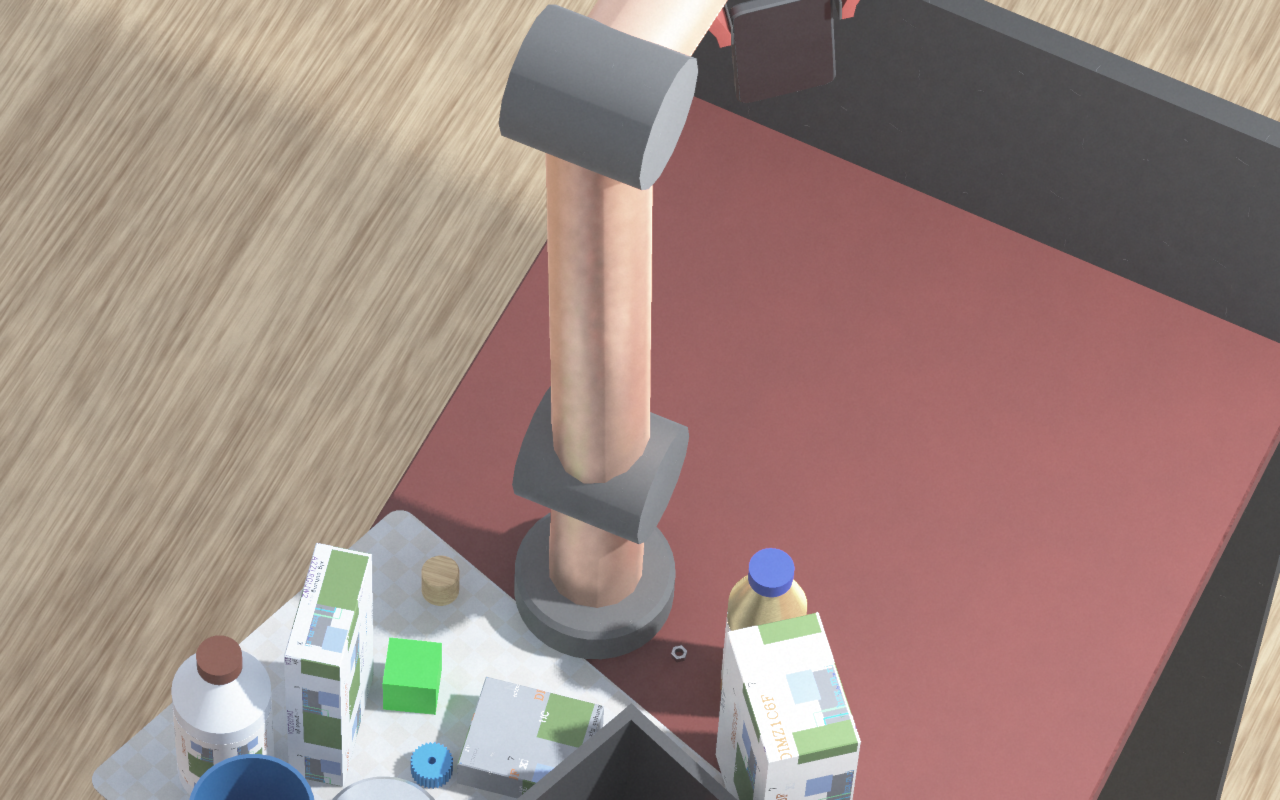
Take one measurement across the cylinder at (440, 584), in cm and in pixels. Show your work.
True size ≈ 3.4 cm
Edge pixels: (440, 556), (440, 605)
Size in the image = 605 - 556 = 49 px
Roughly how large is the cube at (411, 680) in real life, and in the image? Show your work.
True size ≈ 4.8 cm
Edge pixels: (408, 711), (416, 640)
Size in the image = √((416 - 408)² + (711 - 640)²) = 71 px
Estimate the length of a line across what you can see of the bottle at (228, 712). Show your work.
True size ≈ 6.4 cm
Edge pixels: (173, 717), (271, 709)
Size in the image = √((271 - 173)² + (717 - 709)²) = 98 px
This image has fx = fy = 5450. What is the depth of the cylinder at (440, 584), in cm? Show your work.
Depth = focal length × true size / size in the image = 5450 × 3.4 / 49 = 378.2 cm
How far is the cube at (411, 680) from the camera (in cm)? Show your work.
Depth = focal length × true size / size in the image = 5450 × 4.8 / 71 = 368.5 cm
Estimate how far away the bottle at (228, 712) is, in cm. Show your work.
Depth = focal length × true size / size in the image = 5450 × 6.4 / 98 = 355.9 cm
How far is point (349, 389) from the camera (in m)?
4.82
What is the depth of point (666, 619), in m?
3.74
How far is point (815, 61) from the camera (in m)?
3.69
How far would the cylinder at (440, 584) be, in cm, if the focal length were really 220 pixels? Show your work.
Depth = focal length × true size / size in the image = 220 × 3.4 / 49 = 15.3 cm
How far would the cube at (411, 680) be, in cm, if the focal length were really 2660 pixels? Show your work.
Depth = focal length × true size / size in the image = 2660 × 4.8 / 71 = 179.8 cm
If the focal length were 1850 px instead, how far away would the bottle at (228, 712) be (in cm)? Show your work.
Depth = focal length × true size / size in the image = 1850 × 6.4 / 98 = 120.8 cm
